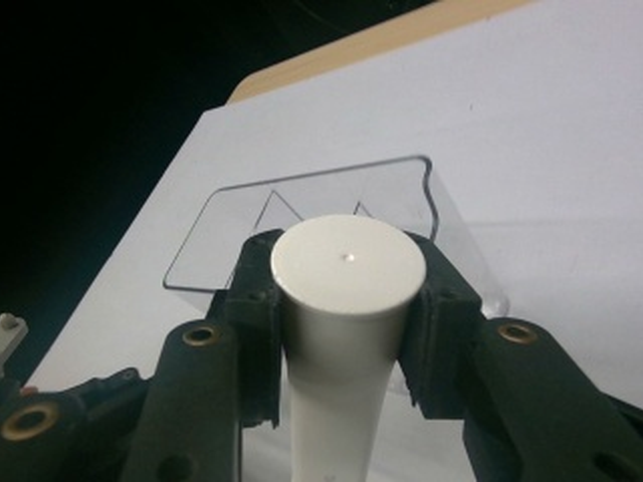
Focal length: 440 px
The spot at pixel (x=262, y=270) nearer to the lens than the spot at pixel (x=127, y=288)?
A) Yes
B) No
A
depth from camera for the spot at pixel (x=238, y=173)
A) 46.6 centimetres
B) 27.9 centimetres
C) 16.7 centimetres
A
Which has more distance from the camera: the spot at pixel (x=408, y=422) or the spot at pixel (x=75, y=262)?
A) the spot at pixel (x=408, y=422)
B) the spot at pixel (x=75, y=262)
B
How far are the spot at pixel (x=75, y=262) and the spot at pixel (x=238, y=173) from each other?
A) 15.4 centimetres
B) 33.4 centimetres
B
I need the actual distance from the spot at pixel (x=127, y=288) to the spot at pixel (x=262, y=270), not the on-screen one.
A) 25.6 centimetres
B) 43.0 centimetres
B
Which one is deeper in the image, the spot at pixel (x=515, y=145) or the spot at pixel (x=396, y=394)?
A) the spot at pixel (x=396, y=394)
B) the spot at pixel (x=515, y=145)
B
